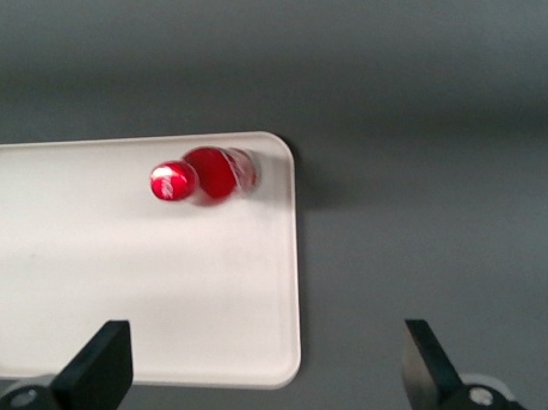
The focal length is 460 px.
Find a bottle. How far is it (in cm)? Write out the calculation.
Location: (211, 173)
Edges: (204, 147), (204, 204)
Size in pixels = 204 - 147 = 57 px
Real size: about 4.7 cm
Distance from the camera = focal length * real size / size in pixels = 460 * 4.7 / 57 = 37.9 cm
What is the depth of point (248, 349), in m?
0.49
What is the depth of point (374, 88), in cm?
46.5
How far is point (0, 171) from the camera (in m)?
0.52
